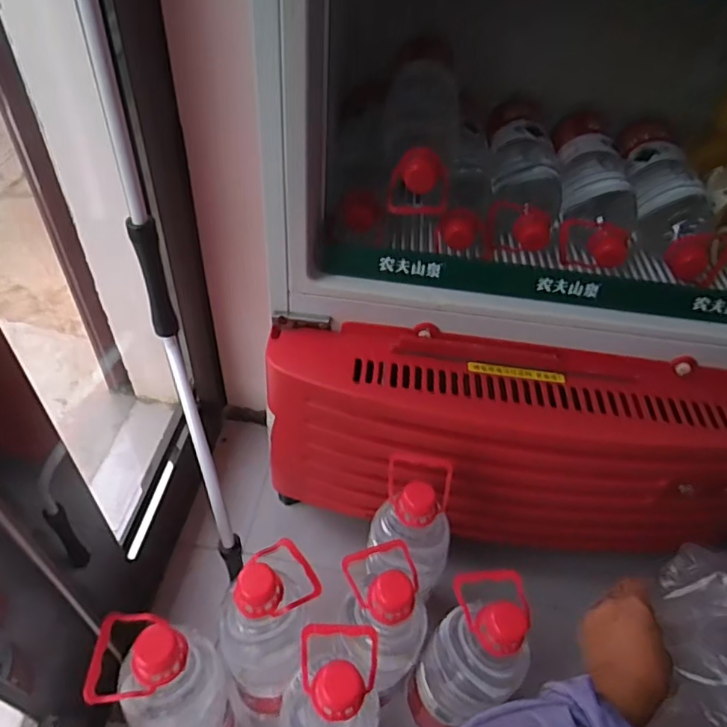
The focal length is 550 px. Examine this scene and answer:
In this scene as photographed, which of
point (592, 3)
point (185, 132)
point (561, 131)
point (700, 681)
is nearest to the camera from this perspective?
point (700, 681)

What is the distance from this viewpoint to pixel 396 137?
58.9 cm

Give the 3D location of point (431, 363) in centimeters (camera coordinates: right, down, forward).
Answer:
(7.7, 0.0, 61.7)

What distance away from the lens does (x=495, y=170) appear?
0.67 meters

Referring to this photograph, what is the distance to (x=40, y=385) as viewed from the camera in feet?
3.23

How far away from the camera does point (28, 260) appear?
4.981ft

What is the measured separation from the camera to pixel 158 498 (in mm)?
718

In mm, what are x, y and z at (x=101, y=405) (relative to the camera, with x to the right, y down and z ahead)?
(-459, 73, 955)

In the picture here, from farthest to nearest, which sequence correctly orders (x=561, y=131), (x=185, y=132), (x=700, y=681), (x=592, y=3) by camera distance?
(x=561, y=131), (x=592, y=3), (x=185, y=132), (x=700, y=681)

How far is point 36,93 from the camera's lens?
1.936ft

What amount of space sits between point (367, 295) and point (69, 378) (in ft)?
2.20

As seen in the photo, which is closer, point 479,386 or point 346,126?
point 479,386

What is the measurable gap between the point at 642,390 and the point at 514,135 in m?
0.35

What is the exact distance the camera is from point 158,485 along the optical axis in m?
0.72

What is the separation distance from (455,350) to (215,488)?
31.4 cm

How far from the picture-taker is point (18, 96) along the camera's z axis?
0.59 meters

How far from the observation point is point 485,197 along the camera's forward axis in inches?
24.80

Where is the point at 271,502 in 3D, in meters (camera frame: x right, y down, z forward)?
(-0.144, 0.217, 0.855)

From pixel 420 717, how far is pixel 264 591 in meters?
0.30

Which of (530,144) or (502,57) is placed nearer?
(530,144)

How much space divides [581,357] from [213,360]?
53.6cm

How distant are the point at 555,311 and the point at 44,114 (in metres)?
0.63

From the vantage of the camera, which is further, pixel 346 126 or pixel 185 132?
pixel 346 126
